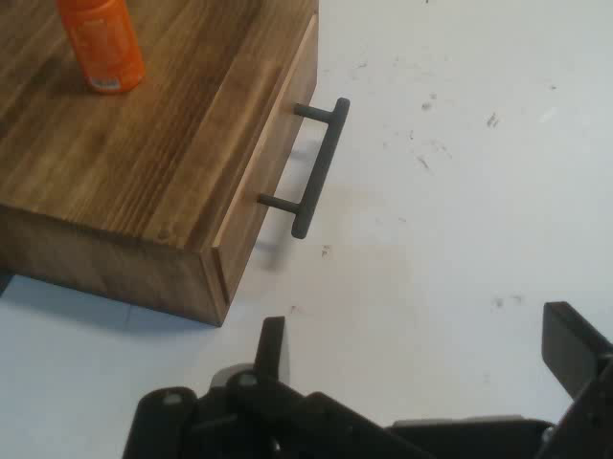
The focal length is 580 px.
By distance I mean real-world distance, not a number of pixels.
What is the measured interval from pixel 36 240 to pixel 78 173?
0.070 metres

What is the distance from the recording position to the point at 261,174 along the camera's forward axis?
0.545m

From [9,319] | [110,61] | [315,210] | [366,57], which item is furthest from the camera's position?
[366,57]

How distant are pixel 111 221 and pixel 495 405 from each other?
1.190 feet

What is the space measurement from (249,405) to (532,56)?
76.8 cm

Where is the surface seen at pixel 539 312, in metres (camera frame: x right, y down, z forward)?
(0.226, 0.081, 0.567)

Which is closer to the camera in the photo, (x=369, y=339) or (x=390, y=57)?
(x=369, y=339)

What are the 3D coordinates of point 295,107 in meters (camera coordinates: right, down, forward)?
(-0.013, -0.132, 0.626)

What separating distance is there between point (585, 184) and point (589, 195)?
1.6cm

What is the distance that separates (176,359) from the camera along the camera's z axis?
20.88 inches

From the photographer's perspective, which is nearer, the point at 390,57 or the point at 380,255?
the point at 380,255

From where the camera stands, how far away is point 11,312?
0.548m

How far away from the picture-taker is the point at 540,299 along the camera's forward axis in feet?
1.885

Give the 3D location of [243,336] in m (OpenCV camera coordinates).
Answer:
(-0.059, 0.101, 0.544)

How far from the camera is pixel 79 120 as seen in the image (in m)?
0.506

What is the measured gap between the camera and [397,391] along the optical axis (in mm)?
519

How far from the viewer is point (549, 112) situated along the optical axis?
2.349 ft

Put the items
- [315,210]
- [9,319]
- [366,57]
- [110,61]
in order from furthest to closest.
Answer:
[366,57]
[315,210]
[9,319]
[110,61]

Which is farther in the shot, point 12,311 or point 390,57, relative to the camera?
point 390,57

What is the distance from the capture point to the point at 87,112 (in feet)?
1.679

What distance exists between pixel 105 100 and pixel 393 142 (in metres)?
0.327

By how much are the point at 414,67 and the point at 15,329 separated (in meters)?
0.552

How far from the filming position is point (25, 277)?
56.8cm
